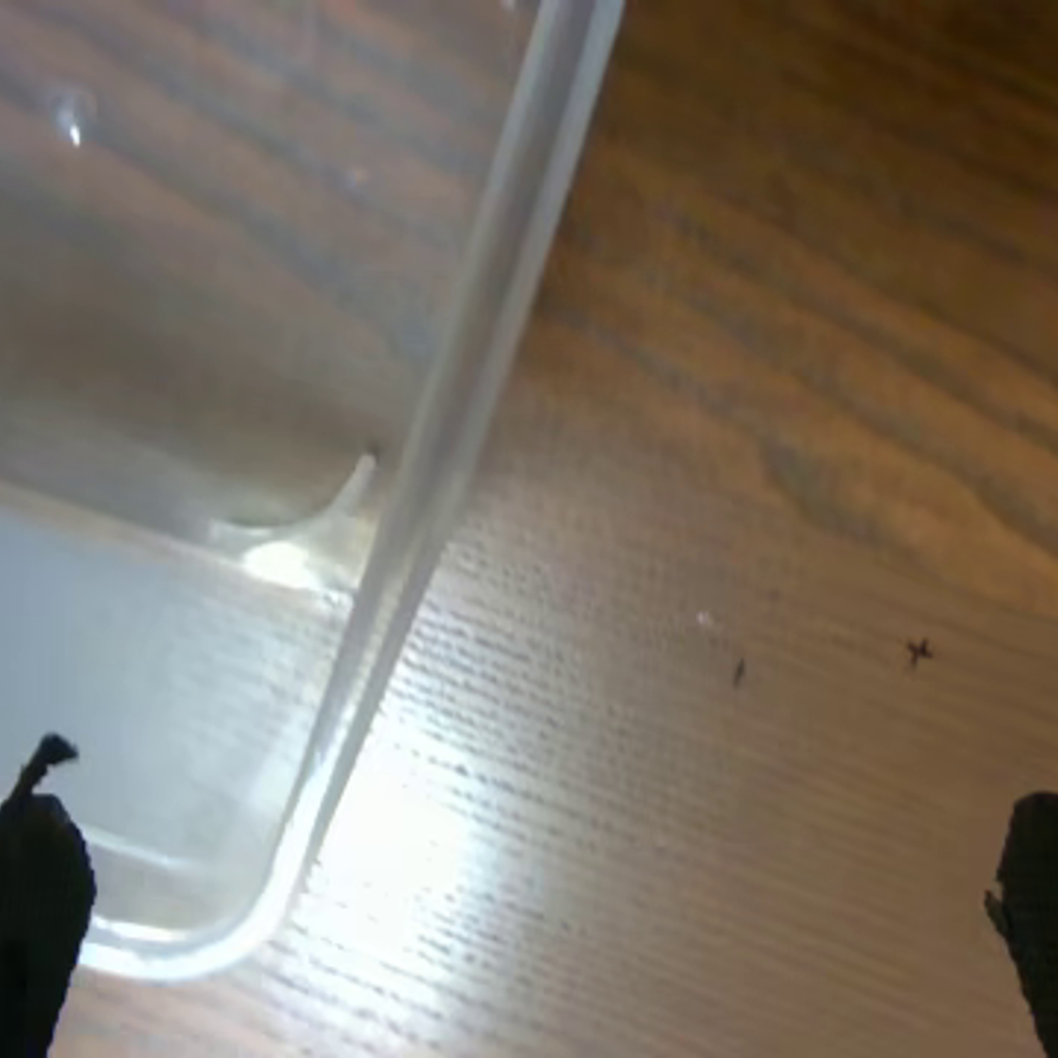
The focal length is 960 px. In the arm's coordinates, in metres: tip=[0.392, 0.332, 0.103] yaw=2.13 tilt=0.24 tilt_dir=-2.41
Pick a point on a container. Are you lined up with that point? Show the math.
Container: at (77, 263)
Spot straight below the gripper: (558, 586)
Offset right in the picture ≈ -0.098 m
Offset up in the picture ≈ 0.067 m
Picture right, in the arm's axes = (cos(yaw), sin(yaw)) = (cos(2.13), sin(2.13)) = (-0.531, 0.848)
Picture up, in the arm's axes = (-sin(yaw), cos(yaw)) = (-0.848, -0.531)
Move = offset right × picture right + offset up × picture up = -0.098 × (-0.531, 0.848) + 0.067 × (-0.848, -0.531) = (-0.005, -0.119) m
Goal = tip + move = (0.392, 0.332) + (-0.005, -0.119) = (0.387, 0.213) m
Distance to move = √((-0.005)² + (-0.119)²) = 0.119 m
Lined up (within 0.02 m)? 0.119 ≥ 0.02, so no
